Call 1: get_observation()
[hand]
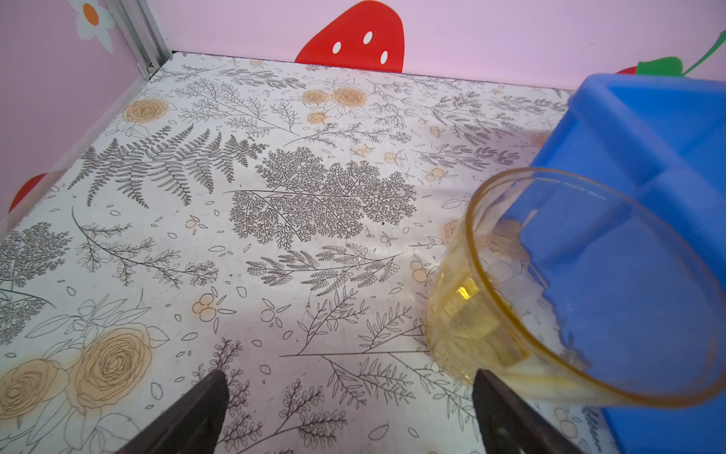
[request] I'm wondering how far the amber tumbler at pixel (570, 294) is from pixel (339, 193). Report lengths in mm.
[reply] About 175 millimetres
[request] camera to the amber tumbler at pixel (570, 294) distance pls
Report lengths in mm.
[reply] About 160 millimetres
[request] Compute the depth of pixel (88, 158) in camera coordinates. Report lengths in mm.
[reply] About 224 millimetres
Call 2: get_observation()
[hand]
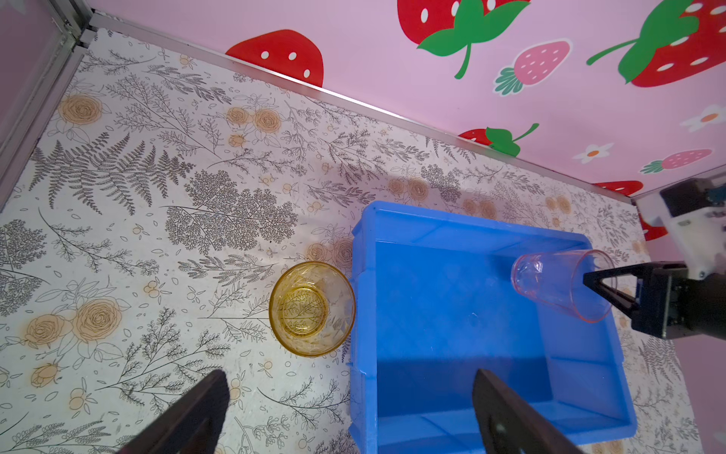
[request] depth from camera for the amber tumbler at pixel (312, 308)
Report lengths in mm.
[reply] About 330 millimetres
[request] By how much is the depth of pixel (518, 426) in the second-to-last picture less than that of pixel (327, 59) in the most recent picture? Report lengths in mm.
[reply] 336 millimetres
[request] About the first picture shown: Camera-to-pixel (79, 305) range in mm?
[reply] About 158 millimetres
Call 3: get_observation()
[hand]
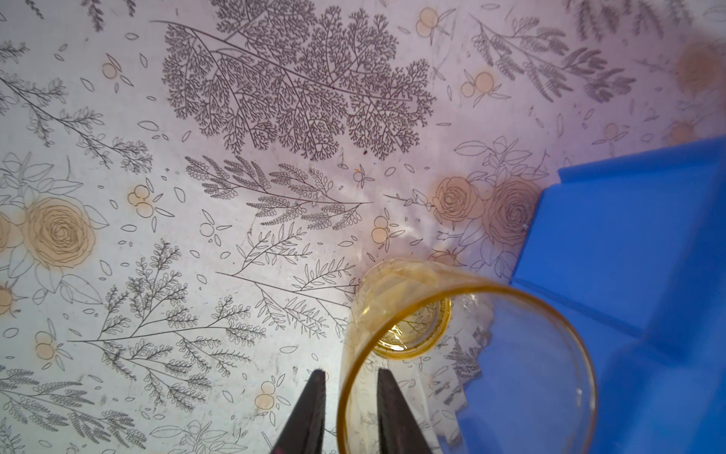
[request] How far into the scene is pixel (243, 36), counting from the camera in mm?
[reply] About 143 millimetres
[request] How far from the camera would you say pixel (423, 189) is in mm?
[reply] About 160 millimetres
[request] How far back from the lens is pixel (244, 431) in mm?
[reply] About 175 millimetres
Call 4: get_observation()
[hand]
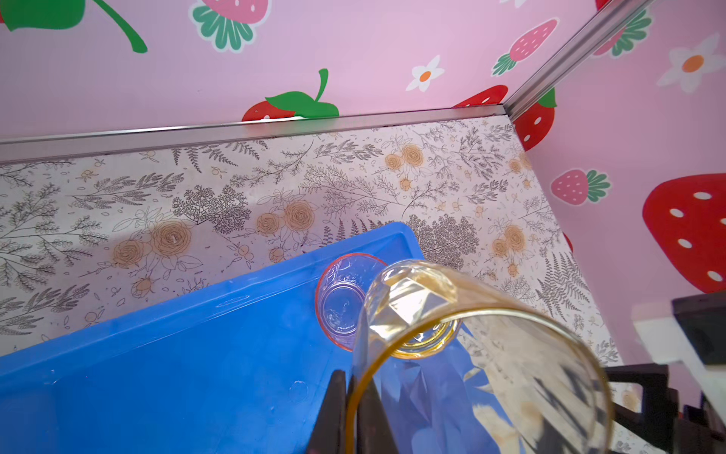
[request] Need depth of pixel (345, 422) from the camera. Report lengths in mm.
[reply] About 72 millimetres
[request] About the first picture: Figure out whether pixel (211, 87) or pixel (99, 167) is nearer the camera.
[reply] Pixel (99, 167)
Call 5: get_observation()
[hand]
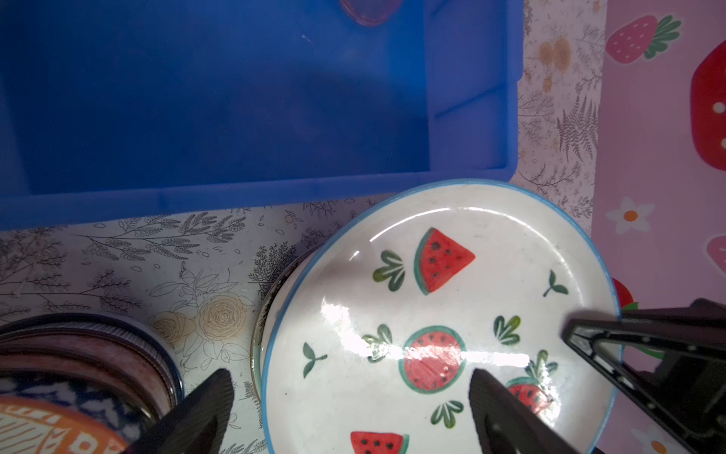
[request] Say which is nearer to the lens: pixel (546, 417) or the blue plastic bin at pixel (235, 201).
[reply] The blue plastic bin at pixel (235, 201)
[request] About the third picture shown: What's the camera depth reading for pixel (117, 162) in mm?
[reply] About 148 millimetres
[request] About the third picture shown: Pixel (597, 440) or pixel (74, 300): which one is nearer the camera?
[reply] Pixel (597, 440)
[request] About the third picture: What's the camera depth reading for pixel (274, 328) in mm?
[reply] About 167 millimetres
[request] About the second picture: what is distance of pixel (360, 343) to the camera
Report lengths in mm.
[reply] About 241 millimetres
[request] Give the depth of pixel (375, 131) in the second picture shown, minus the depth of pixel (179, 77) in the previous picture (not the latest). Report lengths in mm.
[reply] 156 millimetres
